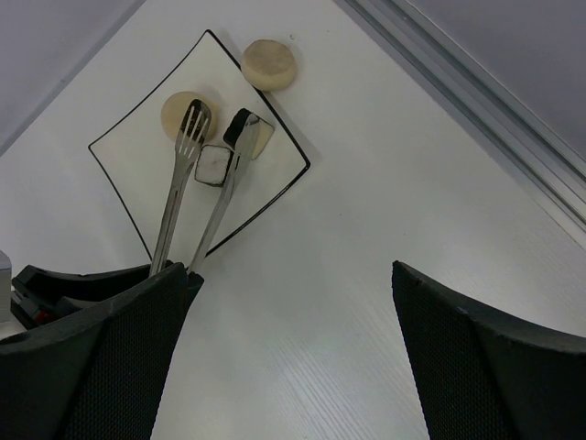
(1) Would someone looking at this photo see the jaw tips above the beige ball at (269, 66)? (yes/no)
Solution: no
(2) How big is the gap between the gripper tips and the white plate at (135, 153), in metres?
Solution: 0.377 metres
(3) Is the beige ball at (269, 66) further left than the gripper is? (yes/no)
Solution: yes
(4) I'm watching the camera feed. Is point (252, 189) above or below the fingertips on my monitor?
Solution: above
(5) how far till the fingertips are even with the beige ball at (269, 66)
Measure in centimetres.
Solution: 28.5 centimetres
